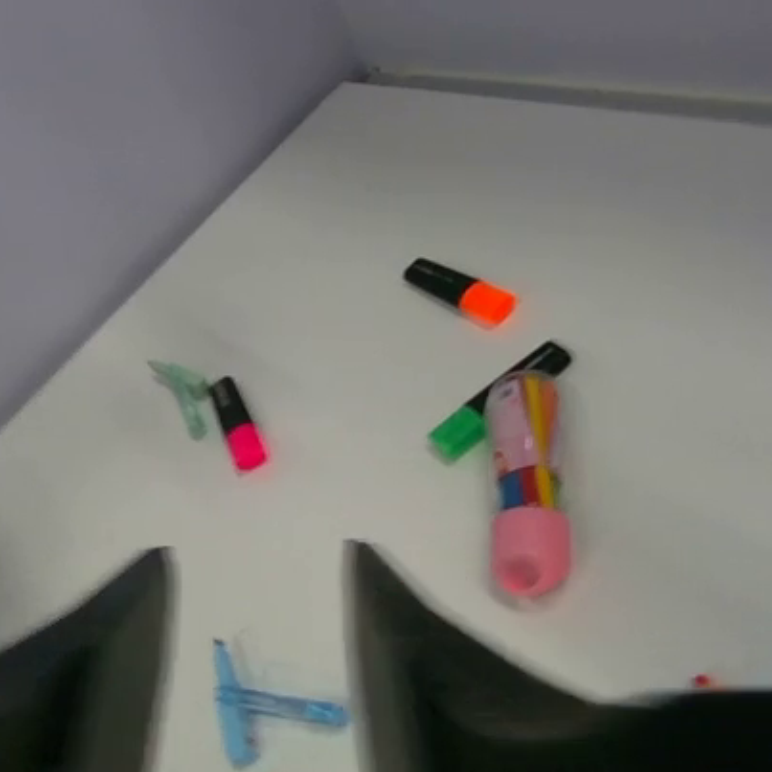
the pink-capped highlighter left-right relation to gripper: left
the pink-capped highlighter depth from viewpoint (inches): 23.1
